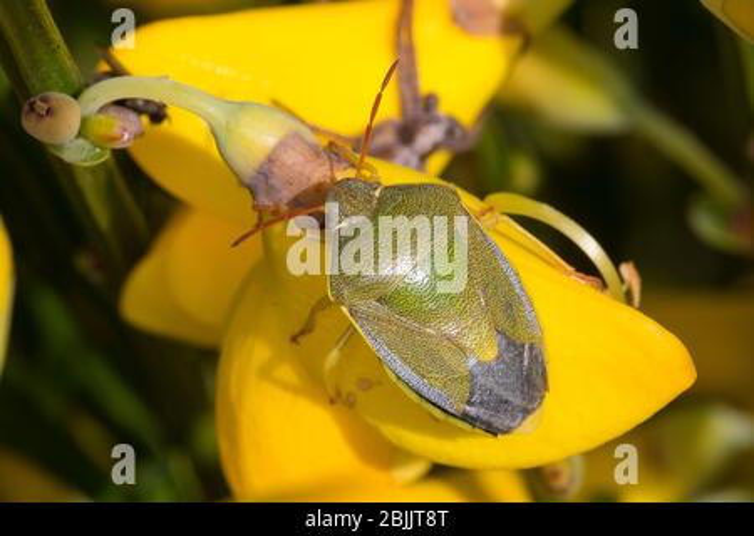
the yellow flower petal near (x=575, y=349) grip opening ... 0.011 m
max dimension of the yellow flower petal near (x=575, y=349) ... 0.019 m
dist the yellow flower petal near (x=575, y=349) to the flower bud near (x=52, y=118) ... 0.024 m
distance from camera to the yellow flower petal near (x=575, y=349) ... 0.111 m
